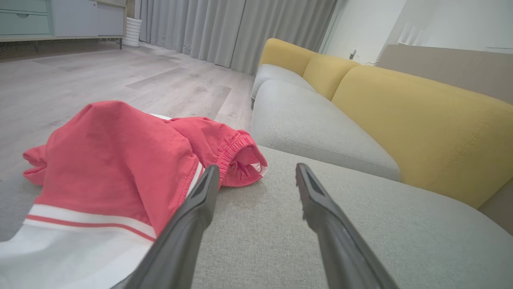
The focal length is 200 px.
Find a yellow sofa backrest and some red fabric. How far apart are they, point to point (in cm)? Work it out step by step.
Yellow sofa backrest: at (441, 125), depth ~ 69.0 cm
Red fabric: at (114, 163), depth ~ 18.0 cm
Offset in the image plane ~ 81.6 cm
Depth offset = 69.0 - 18.0 = 51.0 cm
Straight-line distance = sqrt(offset in the image plane**2 + depth offset**2) = sqrt(81.6**2 + 51.0**2) = 96.2 cm
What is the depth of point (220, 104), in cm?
175.5
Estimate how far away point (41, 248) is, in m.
0.143
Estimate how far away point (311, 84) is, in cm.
221.4
